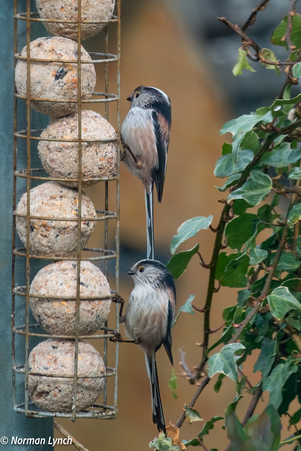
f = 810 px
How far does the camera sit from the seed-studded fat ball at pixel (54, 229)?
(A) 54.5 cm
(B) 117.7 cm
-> A
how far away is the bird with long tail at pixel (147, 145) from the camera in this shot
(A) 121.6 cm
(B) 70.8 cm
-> B
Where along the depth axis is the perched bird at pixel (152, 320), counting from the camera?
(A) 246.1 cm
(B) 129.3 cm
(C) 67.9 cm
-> C
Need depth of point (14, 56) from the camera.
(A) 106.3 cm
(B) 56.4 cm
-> B
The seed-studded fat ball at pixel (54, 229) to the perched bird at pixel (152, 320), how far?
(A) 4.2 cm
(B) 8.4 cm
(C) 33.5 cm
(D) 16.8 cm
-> D
